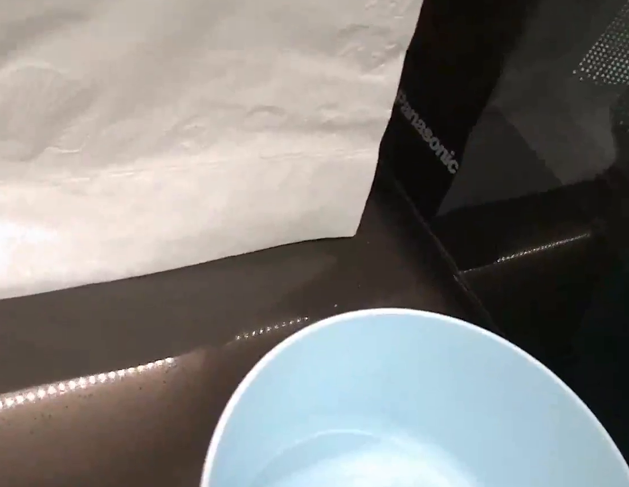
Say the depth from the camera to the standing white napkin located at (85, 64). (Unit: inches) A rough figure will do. Approx. 5 in.
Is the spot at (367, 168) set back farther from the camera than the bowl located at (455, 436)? Yes.
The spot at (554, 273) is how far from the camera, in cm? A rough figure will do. Approx. 21 cm.
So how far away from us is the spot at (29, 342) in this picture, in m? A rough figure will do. Approx. 0.15 m.
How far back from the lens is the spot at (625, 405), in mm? Approx. 192 mm.
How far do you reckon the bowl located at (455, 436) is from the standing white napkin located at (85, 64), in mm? Approx. 147 mm.
